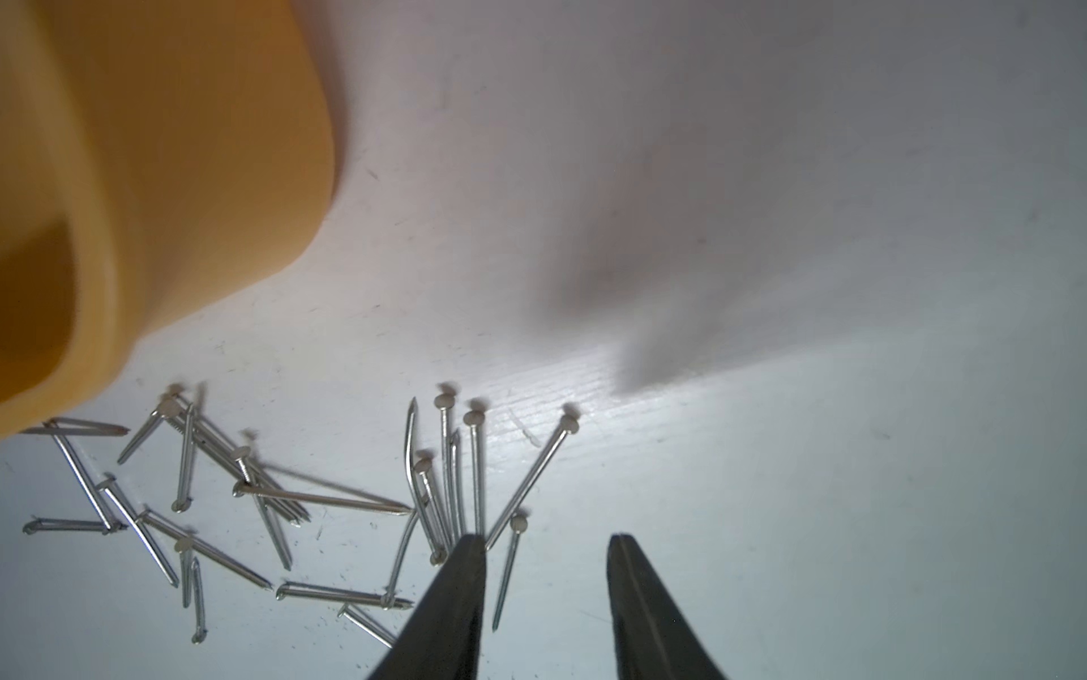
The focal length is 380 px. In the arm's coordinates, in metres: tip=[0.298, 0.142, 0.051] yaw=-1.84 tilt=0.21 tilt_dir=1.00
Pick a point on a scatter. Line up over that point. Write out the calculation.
Scatter: pixel (265, 500)
Going straight down, the gripper lands at: (570, 444)
Offset right in the picture: about -0.135 m
Offset up in the picture: about -0.045 m
Picture right, in the arm's axes = (cos(yaw), sin(yaw)) = (cos(-1.84), sin(-1.84)) = (-0.266, -0.964)
Picture up, in the arm's axes = (-sin(yaw), cos(yaw)) = (0.964, -0.266)
Move = offset right * picture right + offset up * picture up = -0.135 * (-0.266, -0.964) + (-0.045) * (0.964, -0.266) = (-0.007, 0.142) m
New position = tip + move = (0.298, 0.142) + (-0.007, 0.142) = (0.291, 0.284) m
Distance to move = sqrt((-0.007)^2 + 0.142^2) = 0.142 m
Lined up before moving (within 0.02 m)? 0.142 >= 0.02, so no
